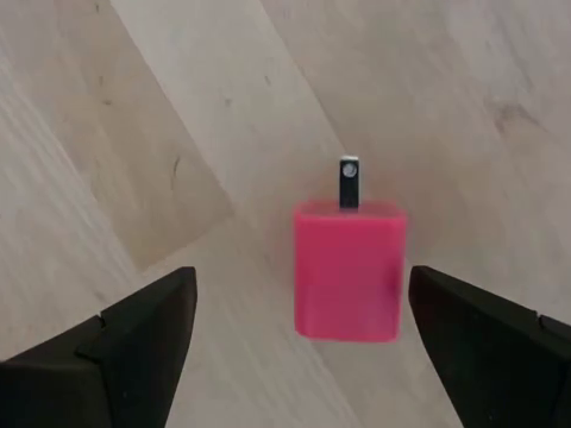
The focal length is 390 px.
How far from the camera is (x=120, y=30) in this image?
5.62 inches

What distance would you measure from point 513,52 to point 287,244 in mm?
101

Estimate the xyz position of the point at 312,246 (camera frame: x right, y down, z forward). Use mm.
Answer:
(8, 9, 111)

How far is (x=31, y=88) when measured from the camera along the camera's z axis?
150 millimetres

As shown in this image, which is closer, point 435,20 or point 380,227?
point 380,227

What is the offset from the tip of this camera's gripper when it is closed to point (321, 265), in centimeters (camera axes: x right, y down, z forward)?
(0.6, -0.4, 0.2)

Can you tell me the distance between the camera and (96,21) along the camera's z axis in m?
0.143

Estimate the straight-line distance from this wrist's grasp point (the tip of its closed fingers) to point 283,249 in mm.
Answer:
41

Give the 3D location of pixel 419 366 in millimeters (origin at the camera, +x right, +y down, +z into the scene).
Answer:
(52, 59, 151)

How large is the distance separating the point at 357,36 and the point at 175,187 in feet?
0.285

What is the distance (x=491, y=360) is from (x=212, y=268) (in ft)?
0.345

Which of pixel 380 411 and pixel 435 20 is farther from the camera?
pixel 380 411

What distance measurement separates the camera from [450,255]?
0.470ft

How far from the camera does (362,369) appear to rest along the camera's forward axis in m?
0.154

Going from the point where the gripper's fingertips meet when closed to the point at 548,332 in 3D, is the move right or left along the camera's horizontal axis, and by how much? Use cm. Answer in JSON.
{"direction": "right", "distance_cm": 4.1}

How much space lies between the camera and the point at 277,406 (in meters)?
0.160

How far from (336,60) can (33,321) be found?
17.0cm

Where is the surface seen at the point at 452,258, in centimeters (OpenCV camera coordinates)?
(6.1, 1.6, 14.3)

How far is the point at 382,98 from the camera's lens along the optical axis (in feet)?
0.450

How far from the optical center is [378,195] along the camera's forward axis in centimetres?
14.2

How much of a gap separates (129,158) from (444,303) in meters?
0.124

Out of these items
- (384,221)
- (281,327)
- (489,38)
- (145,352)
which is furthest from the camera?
(281,327)

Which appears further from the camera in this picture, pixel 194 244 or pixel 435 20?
pixel 194 244

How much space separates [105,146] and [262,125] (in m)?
0.064

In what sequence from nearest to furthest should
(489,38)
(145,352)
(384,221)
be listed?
1. (145,352)
2. (384,221)
3. (489,38)

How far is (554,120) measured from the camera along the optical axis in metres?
0.133

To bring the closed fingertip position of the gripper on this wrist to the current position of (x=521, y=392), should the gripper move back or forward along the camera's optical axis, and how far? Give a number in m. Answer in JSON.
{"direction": "back", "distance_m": 0.042}
